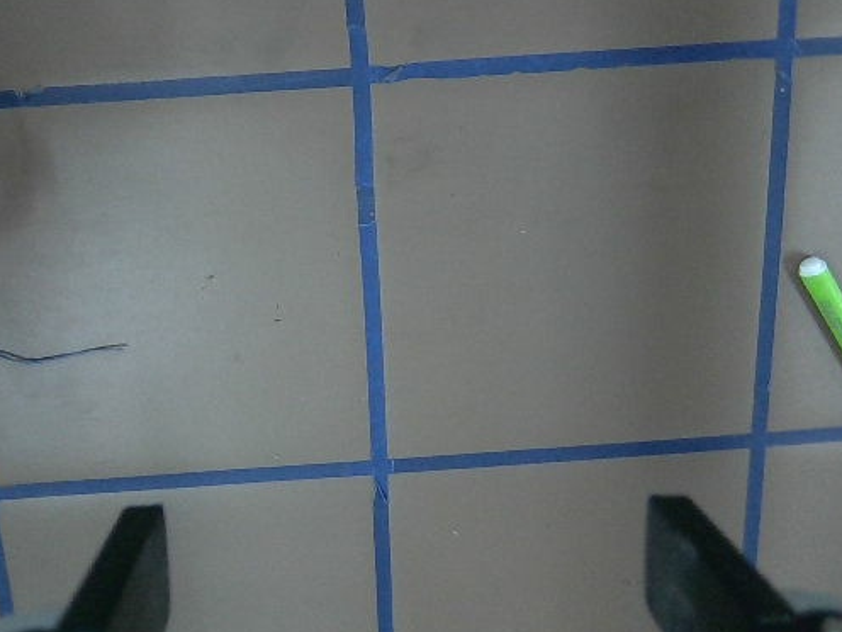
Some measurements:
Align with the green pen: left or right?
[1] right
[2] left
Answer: 1
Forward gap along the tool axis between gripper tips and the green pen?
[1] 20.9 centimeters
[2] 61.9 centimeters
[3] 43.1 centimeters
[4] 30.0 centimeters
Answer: 4
